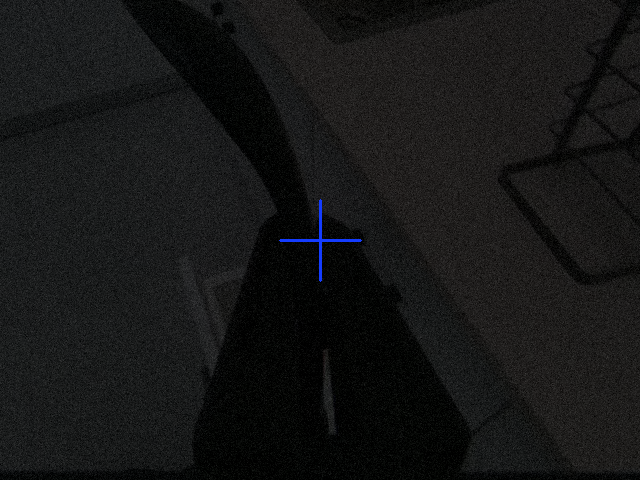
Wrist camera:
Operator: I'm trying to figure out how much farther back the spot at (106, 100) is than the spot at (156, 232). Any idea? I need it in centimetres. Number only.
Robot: 30
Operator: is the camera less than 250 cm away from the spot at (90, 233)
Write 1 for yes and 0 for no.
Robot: 1
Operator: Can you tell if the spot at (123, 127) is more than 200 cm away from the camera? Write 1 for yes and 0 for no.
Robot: 0
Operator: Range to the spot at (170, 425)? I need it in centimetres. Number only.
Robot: 99
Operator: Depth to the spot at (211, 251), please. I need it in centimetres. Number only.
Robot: 126
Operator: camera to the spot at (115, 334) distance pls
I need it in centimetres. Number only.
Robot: 113
